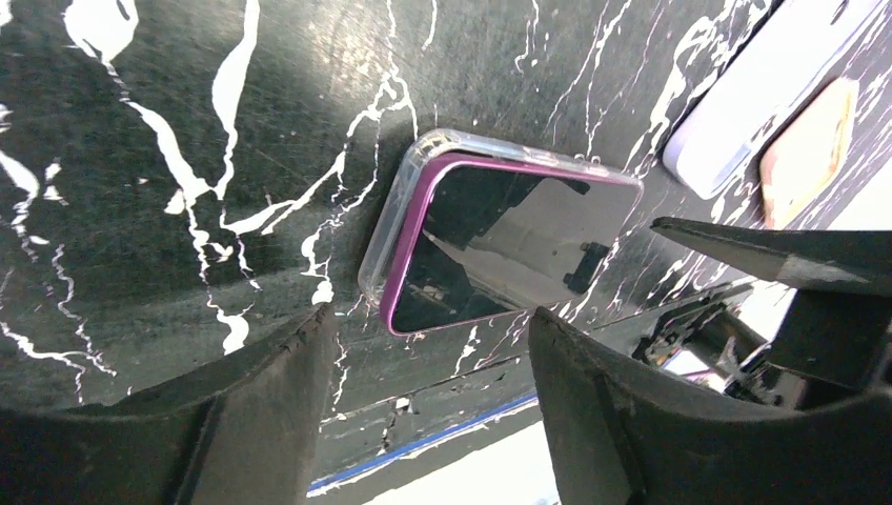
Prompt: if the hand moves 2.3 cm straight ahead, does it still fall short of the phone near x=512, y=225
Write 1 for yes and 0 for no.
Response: 1

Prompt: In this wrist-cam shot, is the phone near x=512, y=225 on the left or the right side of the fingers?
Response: Right.

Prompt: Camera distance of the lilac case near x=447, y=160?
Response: 14.6 cm.

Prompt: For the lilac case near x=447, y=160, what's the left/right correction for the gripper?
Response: Right 0.5 cm.

